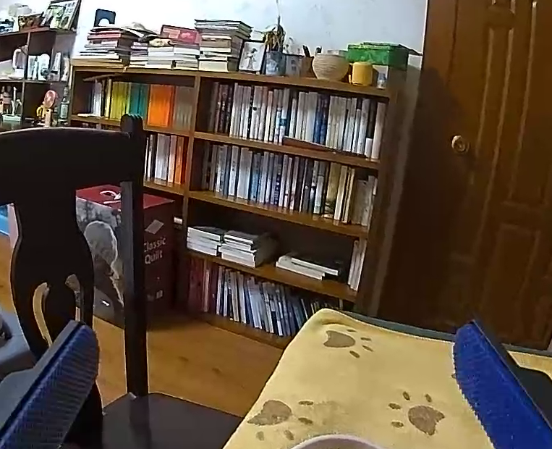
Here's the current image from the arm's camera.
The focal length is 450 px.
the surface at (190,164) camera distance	184.7 cm.
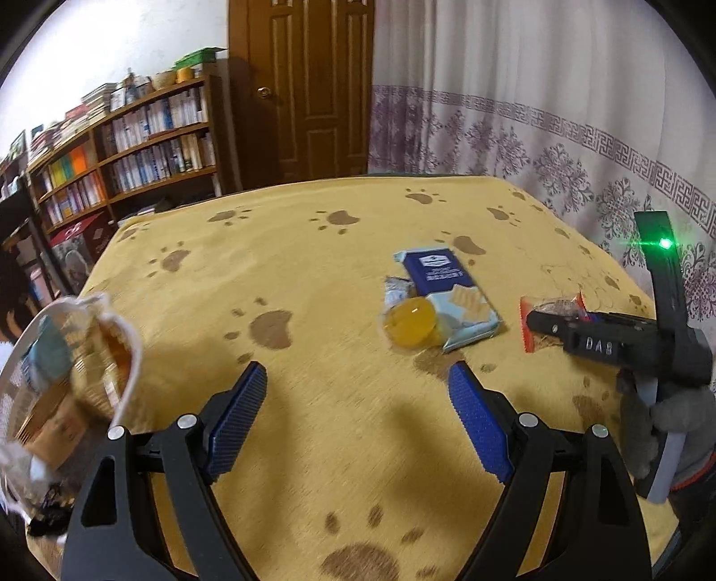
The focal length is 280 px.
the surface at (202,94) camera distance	95.3 cm.
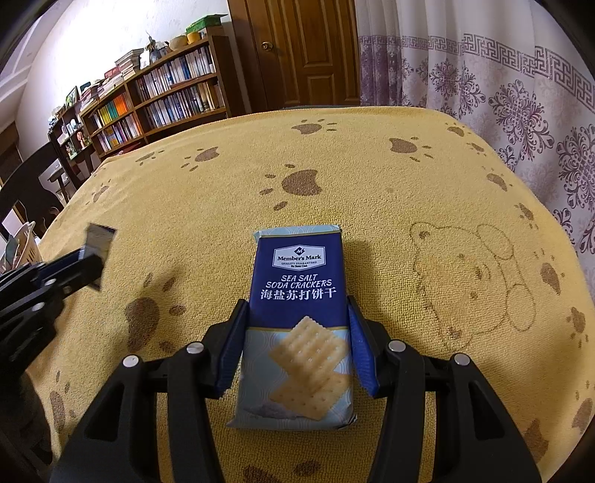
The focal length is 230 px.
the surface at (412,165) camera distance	20.3 cm.
